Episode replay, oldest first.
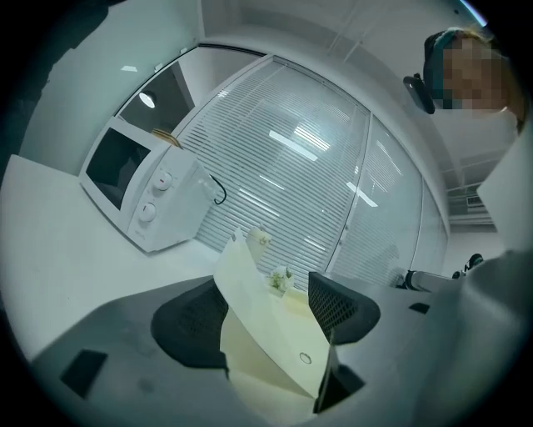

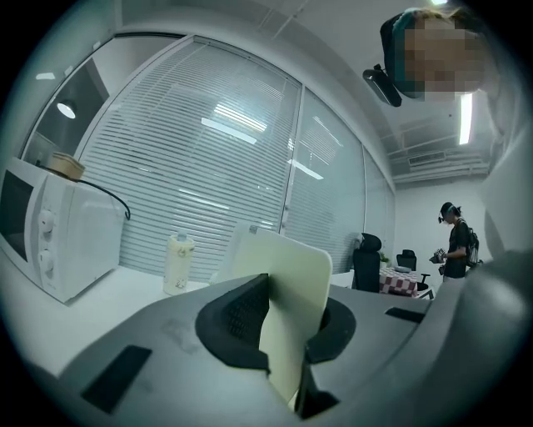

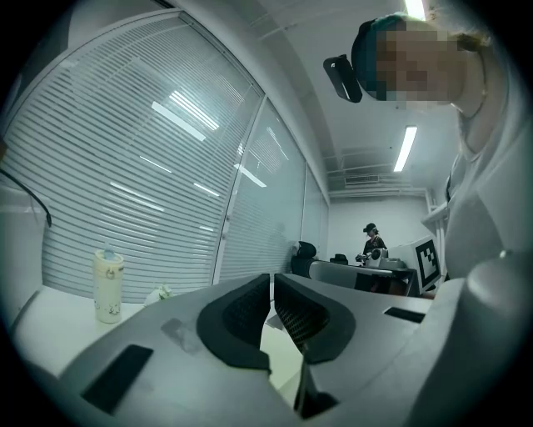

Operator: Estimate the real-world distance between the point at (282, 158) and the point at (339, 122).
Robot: 1.78 m
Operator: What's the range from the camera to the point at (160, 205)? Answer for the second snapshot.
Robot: 0.40 m
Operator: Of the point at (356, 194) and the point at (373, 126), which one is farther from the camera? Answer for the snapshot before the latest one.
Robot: The point at (373, 126)
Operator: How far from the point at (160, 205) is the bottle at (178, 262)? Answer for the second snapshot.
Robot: 0.26 m
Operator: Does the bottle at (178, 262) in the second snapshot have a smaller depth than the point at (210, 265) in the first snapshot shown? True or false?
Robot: True
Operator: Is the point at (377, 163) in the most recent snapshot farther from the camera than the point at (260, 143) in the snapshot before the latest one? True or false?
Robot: True
